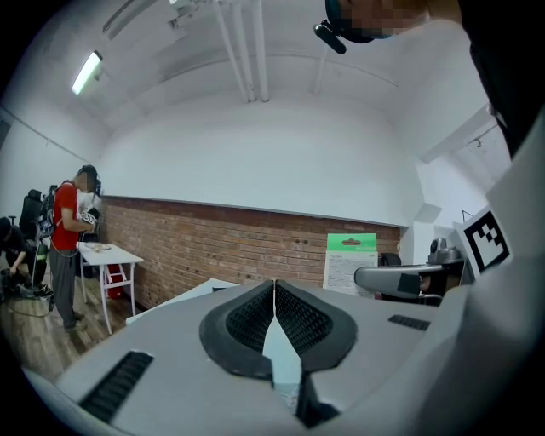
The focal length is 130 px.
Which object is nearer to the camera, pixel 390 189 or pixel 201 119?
pixel 390 189

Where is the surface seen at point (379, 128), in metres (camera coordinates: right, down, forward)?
(1.304, -1.104, 1.115)

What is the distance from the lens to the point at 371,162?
1.040 m

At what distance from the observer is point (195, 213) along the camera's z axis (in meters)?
1.147

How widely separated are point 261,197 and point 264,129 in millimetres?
737

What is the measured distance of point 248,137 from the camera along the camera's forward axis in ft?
3.664

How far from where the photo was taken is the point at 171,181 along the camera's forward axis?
1.070 metres

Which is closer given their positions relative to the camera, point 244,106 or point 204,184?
point 204,184

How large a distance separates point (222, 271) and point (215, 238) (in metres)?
0.305

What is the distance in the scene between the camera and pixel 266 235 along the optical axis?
1.094 meters

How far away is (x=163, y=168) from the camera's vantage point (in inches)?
43.53

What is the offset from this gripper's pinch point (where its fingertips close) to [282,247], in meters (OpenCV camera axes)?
(0.069, 0.199, 0.961)

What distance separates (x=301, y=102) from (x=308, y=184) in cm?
109.1

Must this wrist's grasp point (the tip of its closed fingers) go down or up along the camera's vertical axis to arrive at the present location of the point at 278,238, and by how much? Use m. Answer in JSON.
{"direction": "down", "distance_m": 0.128}

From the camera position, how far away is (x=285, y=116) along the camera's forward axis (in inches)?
45.38

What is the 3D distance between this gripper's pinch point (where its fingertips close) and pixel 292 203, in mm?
914

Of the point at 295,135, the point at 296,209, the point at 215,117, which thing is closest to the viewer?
the point at 296,209

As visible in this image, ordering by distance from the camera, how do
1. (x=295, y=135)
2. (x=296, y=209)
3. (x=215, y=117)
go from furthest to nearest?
(x=215, y=117), (x=295, y=135), (x=296, y=209)

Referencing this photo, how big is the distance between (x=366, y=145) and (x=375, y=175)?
36.5cm

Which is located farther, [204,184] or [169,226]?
[169,226]

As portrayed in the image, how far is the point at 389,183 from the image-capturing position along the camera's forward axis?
1.003 metres

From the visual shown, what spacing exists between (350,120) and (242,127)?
3.986ft

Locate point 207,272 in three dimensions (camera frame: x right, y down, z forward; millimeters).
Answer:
(-598, 495, 1043)

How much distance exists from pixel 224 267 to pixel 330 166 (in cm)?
129.9

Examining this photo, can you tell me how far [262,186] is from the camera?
1.025m

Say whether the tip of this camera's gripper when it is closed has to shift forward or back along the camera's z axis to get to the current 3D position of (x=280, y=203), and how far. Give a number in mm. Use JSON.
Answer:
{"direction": "forward", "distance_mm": 888}

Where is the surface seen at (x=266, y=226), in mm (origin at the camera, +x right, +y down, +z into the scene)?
(-62, 73, 1108)
